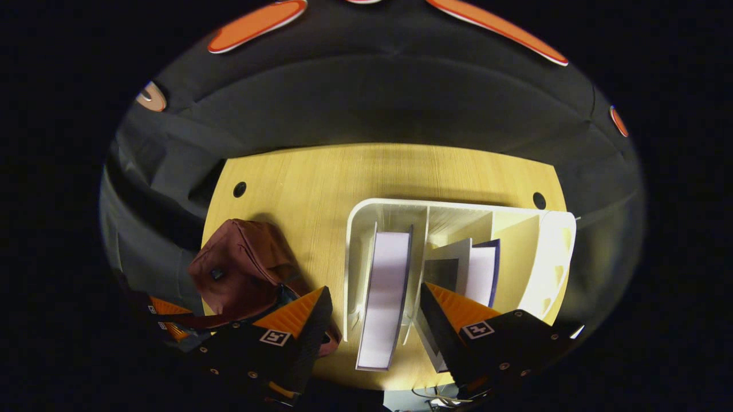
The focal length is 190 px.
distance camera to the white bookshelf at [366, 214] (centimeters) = 21.7
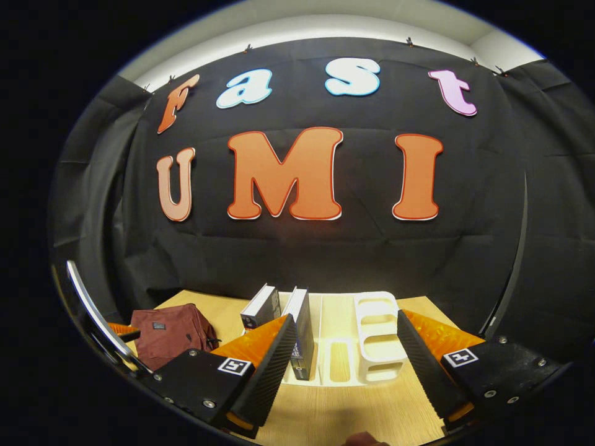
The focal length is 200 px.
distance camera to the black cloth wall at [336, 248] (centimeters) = 59.8
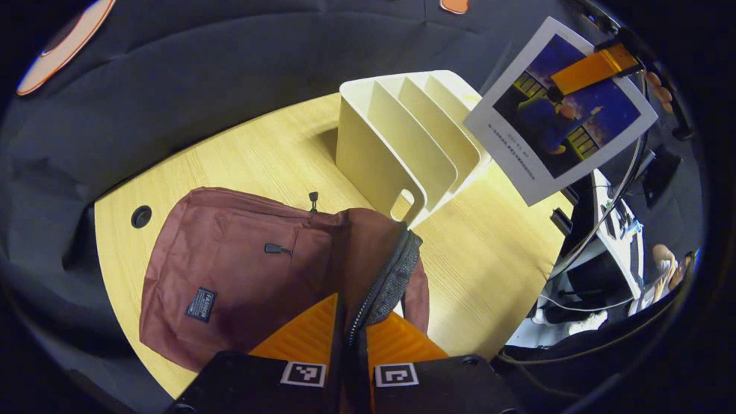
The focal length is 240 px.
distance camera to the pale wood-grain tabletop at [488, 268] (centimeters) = 40.9
